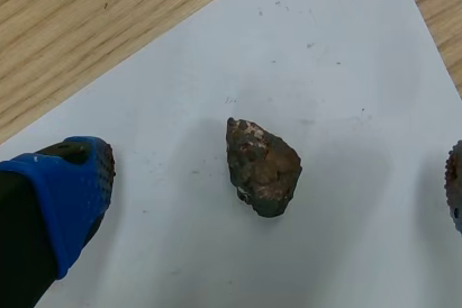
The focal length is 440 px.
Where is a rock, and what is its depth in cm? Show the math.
Pixel: (265, 166)
Opposite edges: (227, 151), (293, 190)
Size in the image = √((293 − 227)² + (190 − 151)²) = 77 px
Real size ≈ 2.0 cm
Depth = focal length × real size ÷ size in the image = 440 × 2.0 ÷ 77 = 11.4 cm
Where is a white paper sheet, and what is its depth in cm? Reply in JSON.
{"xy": [347, 307], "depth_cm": 14.3}
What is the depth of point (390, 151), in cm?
13.2
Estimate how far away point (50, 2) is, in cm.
11.4
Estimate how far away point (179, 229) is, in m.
0.131
